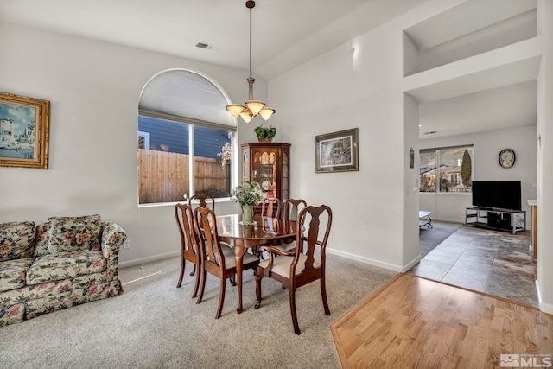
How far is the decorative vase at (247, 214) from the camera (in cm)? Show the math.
Endpoints: (248, 204), (247, 224)
True size ≈ 21.9 cm
Size in pixels = √((248 − 247)² + (224 − 204)²) = 20 px
Focal length ≈ 250 px
Distance from the camera = focal length × true size / size in pixels = 250 × 21.9 / 20 = 273.8 cm
